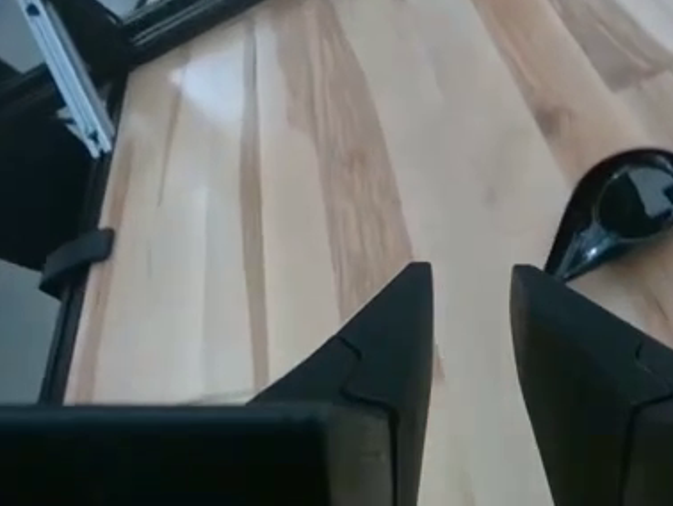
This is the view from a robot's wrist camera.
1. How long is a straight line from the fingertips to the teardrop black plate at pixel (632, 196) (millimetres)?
176 mm
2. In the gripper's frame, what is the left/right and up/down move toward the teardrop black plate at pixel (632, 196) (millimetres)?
right 87 mm; down 39 mm
